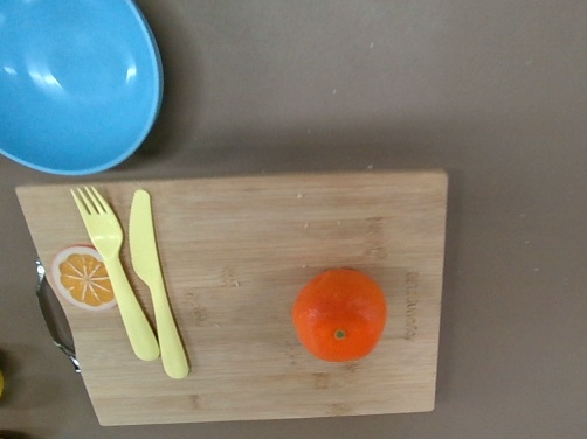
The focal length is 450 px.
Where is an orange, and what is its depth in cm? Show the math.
Location: (340, 305)
Edge pixels: (292, 315), (386, 315)
Span in pixels = 386 − 292 = 94 px
Real span ≈ 7.1 cm
Depth = focal length × real span ÷ span in pixels = 450 × 7.1 ÷ 94 = 34.0 cm
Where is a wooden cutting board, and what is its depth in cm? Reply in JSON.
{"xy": [242, 241], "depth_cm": 36.1}
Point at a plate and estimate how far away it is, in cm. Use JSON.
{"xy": [73, 74], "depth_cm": 30.5}
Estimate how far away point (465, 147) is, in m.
0.351
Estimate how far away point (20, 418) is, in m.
0.443
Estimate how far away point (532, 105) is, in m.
0.340
